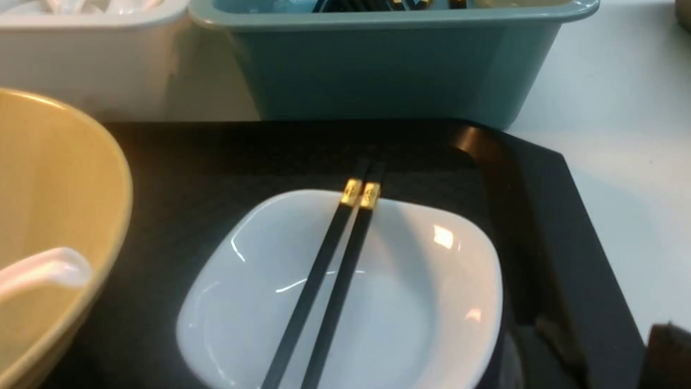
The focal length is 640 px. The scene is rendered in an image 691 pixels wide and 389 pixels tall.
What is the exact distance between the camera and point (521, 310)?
28.5 centimetres

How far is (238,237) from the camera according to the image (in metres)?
0.298

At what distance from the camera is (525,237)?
30.4 centimetres

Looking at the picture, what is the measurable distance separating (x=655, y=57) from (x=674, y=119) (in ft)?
0.314

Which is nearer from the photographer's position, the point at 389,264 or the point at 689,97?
the point at 389,264

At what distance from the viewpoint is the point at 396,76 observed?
38.1 cm

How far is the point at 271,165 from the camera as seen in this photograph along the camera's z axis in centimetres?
39.2

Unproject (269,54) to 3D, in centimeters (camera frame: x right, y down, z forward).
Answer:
(-4.3, -8.0, 36.6)

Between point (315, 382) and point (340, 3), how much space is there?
0.387 meters

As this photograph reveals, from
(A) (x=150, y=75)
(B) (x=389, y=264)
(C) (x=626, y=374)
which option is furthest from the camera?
(A) (x=150, y=75)

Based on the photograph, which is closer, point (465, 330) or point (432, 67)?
point (465, 330)

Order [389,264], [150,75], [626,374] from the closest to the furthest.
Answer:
1. [626,374]
2. [389,264]
3. [150,75]

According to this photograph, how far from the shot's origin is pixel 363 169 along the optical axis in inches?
14.91

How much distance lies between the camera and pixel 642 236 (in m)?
0.339

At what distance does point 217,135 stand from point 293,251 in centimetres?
12.8

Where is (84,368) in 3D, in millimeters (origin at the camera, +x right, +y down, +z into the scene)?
(-112, 75, 278)

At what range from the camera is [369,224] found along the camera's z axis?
305 millimetres

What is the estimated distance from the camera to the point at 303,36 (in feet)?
1.160

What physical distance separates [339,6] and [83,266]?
388 mm

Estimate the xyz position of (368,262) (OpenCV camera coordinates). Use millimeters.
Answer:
(11, 33, 307)

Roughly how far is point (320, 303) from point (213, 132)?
0.161m

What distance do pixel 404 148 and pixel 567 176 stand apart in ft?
0.353
